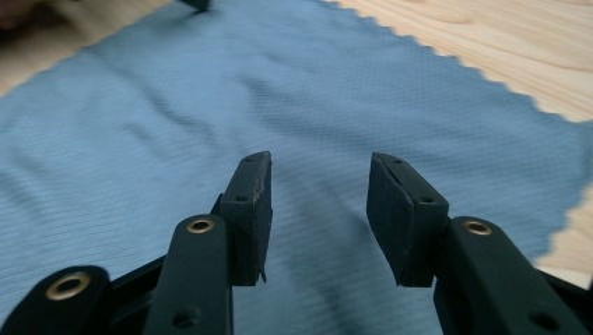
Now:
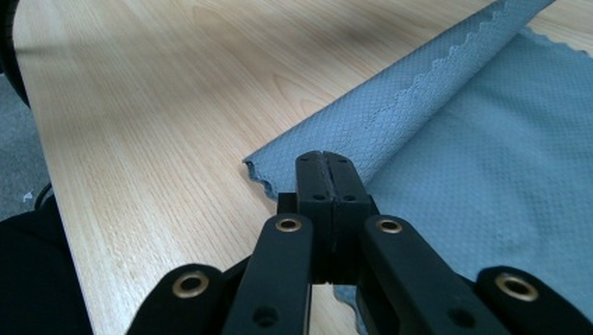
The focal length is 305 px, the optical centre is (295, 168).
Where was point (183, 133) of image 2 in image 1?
out of view
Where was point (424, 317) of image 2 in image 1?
on the gripper
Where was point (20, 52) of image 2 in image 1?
out of view
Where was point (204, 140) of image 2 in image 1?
out of view
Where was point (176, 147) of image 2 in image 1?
out of view
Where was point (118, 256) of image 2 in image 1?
out of view
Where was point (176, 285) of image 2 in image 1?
on the gripper
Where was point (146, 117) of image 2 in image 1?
out of view
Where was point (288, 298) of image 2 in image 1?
on the gripper
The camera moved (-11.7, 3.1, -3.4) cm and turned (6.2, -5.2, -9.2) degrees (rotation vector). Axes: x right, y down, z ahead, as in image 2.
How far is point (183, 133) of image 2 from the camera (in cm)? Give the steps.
In image 1: out of view, so can't triangulate
Depth by eye: about 17.4 cm
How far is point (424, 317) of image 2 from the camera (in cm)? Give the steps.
In image 1: it moves with the camera, so can't triangulate
Depth by eye: about 4.6 cm
